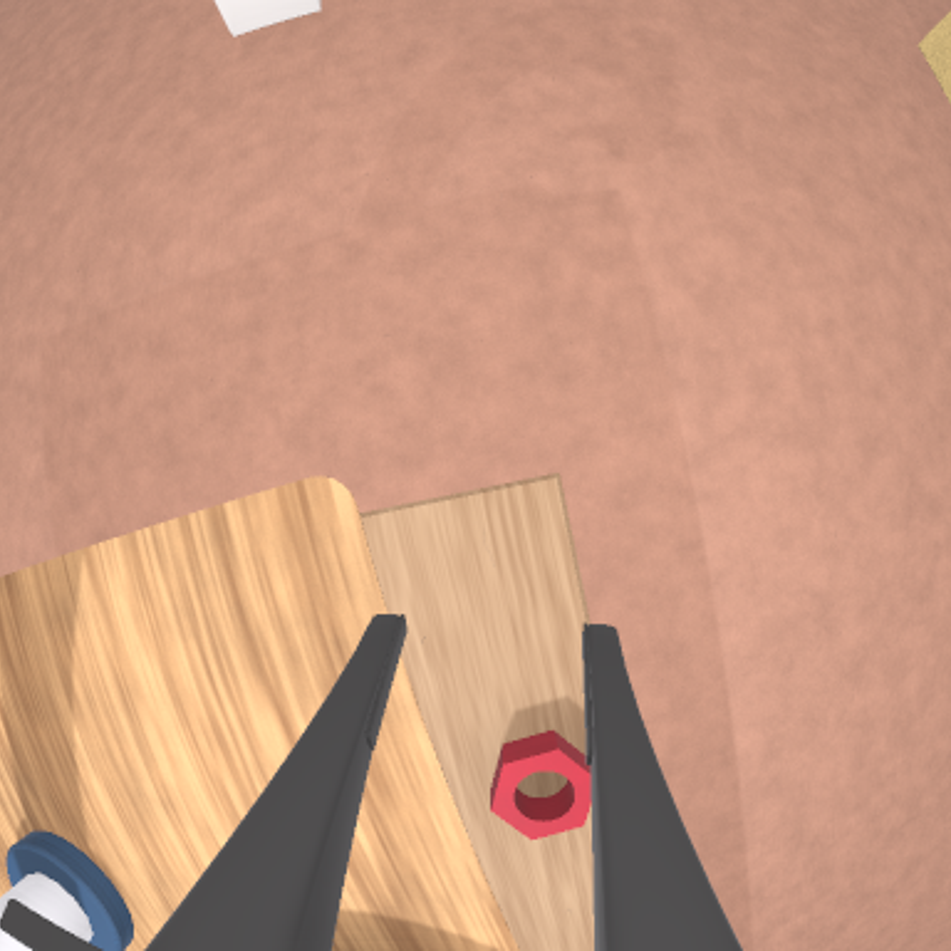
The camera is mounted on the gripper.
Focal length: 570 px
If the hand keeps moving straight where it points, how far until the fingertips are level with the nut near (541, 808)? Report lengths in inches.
1.3 in

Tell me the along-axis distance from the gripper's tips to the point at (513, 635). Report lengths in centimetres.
8.0 cm

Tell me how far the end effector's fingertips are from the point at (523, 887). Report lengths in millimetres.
192 mm

